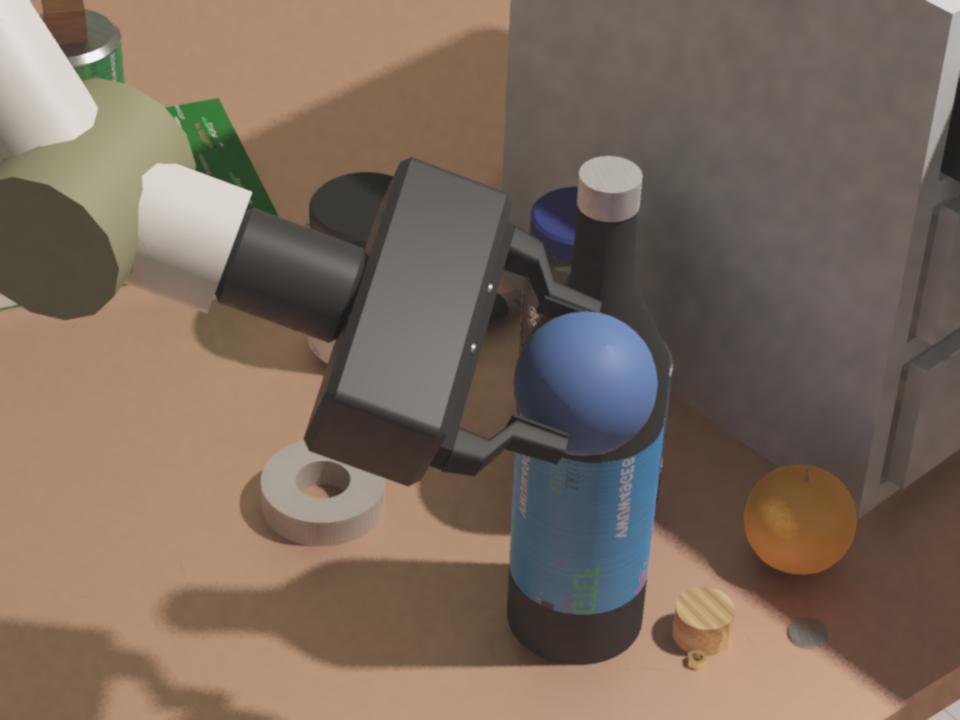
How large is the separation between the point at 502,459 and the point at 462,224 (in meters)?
0.36

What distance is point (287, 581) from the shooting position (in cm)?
130.4

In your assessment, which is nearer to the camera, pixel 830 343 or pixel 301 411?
pixel 830 343

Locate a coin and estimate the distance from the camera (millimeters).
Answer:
(808, 633), 1282 millimeters

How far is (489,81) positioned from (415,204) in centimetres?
66.8

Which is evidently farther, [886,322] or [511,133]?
[511,133]

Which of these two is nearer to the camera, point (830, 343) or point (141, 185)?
point (141, 185)

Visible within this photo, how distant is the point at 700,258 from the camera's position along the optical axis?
136.0 cm

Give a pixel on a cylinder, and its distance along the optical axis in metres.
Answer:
(703, 620), 1.261 metres

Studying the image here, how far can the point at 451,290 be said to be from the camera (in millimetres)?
1029

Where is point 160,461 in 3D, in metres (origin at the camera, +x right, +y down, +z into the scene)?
(-0.190, 0.060, 1.376)

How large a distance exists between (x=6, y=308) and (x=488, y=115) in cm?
38.8

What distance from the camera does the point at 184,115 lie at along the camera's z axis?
1613mm

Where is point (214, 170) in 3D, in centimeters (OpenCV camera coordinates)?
(-17.9, -12.8, 156.4)

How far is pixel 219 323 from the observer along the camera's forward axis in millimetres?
1477

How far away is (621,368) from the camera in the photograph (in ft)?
3.37

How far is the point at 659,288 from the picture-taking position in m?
1.40

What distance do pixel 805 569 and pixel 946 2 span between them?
0.34m

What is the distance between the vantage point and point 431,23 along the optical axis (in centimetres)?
175.9
